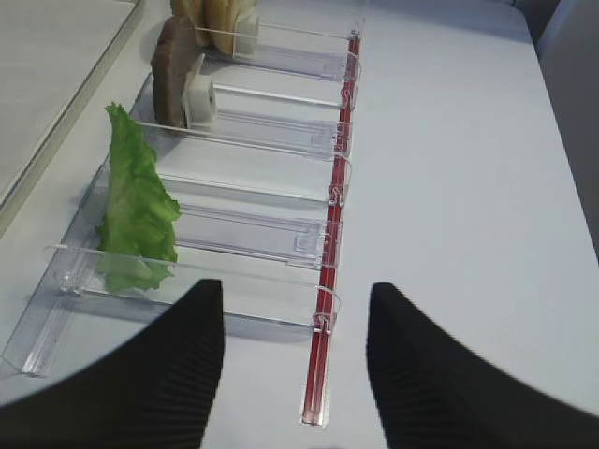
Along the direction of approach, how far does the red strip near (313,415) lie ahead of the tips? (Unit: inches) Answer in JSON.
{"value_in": 4}

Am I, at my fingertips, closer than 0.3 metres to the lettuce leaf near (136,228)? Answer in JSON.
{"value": true}

